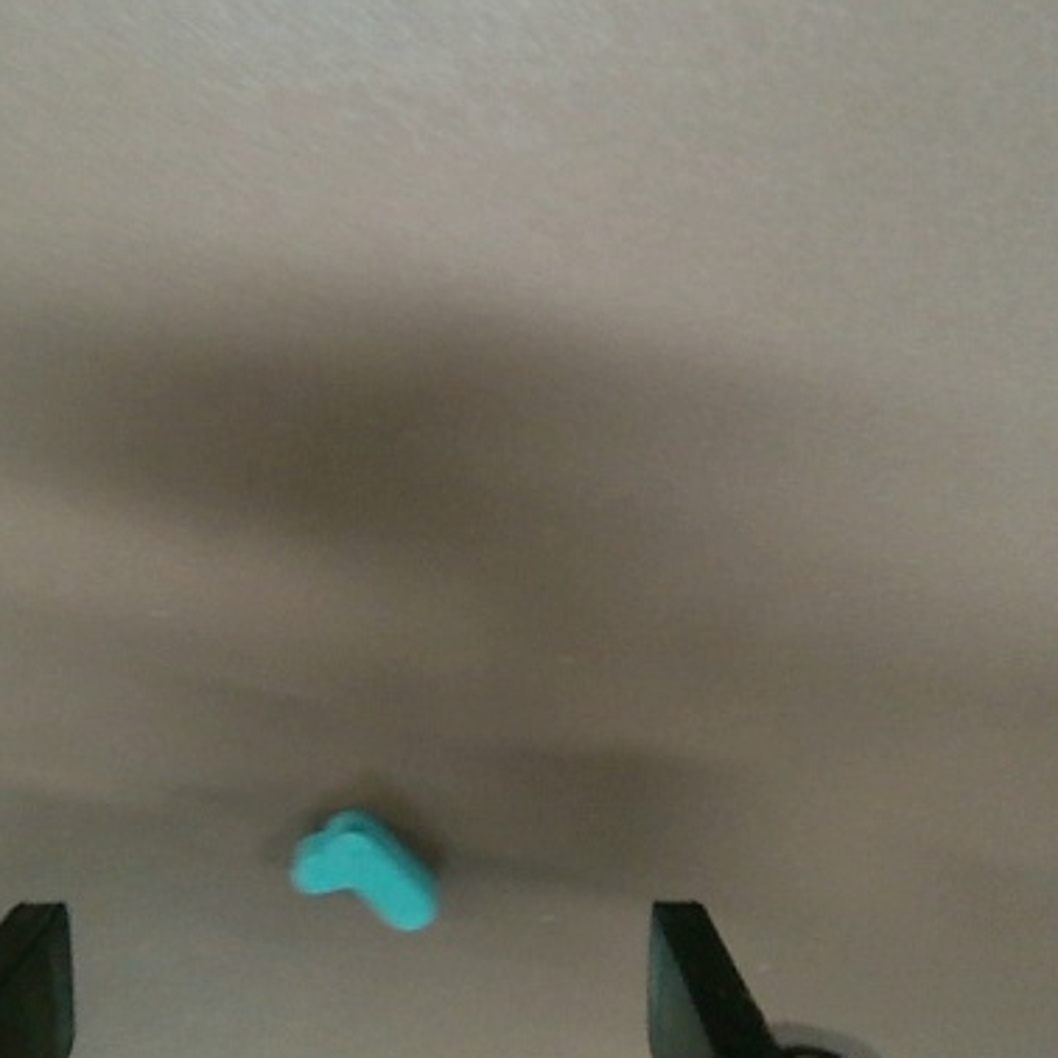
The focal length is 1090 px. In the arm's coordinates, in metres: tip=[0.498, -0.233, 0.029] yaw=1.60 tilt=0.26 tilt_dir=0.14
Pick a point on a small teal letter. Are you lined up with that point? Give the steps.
Small teal letter: pixel (365, 871)
Where the gripper would land: (366, 791)
Error right in the image ≈ 0.000 m
Error up in the image ≈ -0.013 m
Image right, in the arm's axes = (cos(yaw), sin(yaw)) = (cos(1.60), sin(1.60)) = (-0.029, 1.000)
Image up, in the arm's axes = (-sin(yaw), cos(yaw)) = (-1.000, -0.029)
Move = error right × image right + error up × image up = 0.000 × (-0.029, 1.000) + (-0.013) × (-1.000, -0.029) = (0.013, 0.000) m
Target = tip + move = (0.498, -0.233) + (0.013, 0.000) = (0.511, -0.233) m
Distance to move = √(0.013² + 0.000²) = 0.013 m
Lined up (within 0.02 m)? 0.013 < 0.02, so yes
